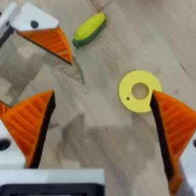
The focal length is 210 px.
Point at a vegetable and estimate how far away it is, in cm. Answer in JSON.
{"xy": [89, 27], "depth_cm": 43.5}
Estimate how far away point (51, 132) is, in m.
0.431
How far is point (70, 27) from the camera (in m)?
0.470
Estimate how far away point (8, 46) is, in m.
0.464
